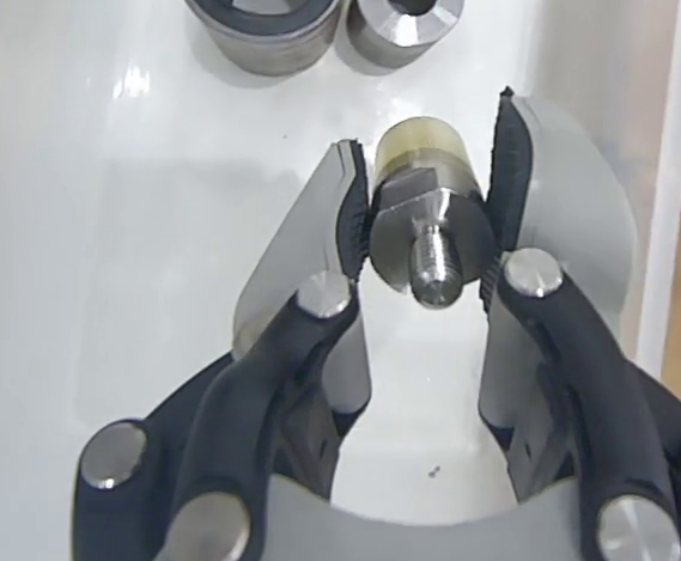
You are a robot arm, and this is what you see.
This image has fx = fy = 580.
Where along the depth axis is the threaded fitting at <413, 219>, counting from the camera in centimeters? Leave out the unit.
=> 10.9
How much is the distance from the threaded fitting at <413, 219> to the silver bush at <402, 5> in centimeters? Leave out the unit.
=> 12.3
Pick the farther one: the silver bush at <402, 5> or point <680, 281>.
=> point <680, 281>
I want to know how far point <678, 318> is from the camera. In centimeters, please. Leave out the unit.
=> 26.4
